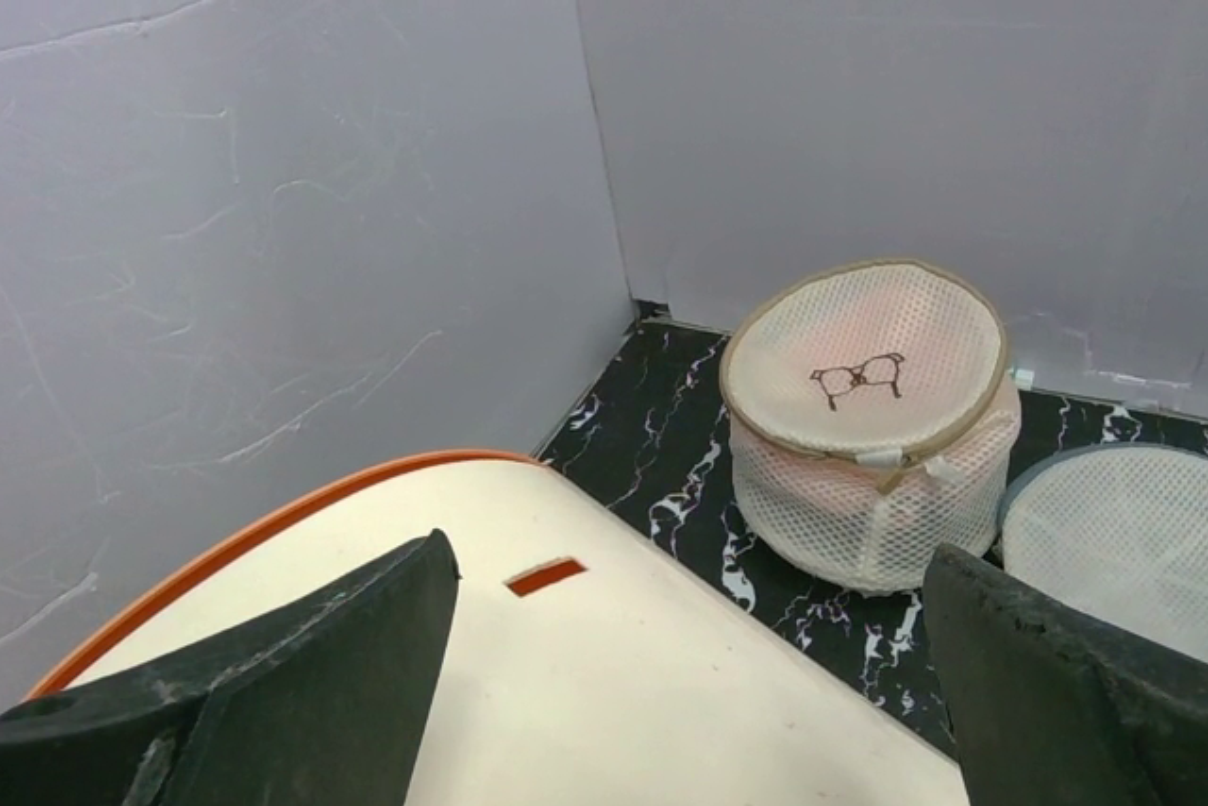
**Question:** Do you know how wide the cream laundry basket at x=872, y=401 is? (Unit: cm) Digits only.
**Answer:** 16.1

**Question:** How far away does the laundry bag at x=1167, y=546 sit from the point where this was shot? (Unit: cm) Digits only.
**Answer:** 44.3

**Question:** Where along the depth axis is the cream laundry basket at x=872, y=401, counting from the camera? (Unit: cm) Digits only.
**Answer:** 46.4

